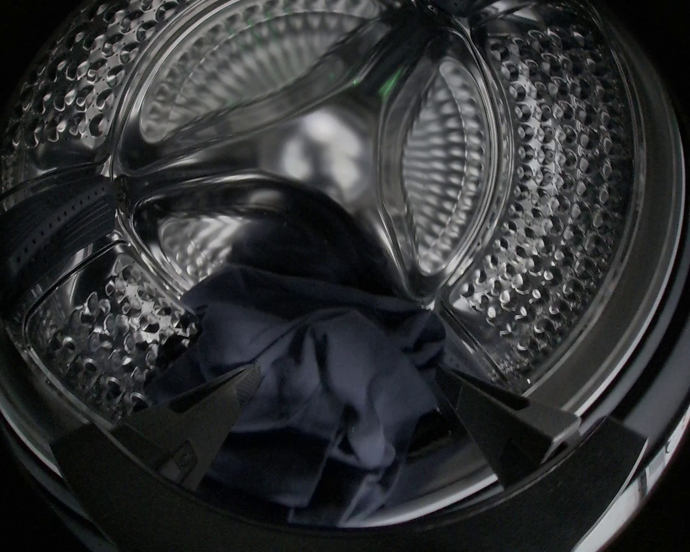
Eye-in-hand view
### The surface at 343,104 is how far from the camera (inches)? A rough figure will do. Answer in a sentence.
The surface at 343,104 lies at roughly 5 in from the camera.

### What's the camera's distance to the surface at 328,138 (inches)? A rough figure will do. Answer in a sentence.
The photo places the surface at 328,138 at a depth of 6 in.

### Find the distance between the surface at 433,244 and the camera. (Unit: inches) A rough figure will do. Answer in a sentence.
The scene depth at the surface at 433,244 is 10 in.

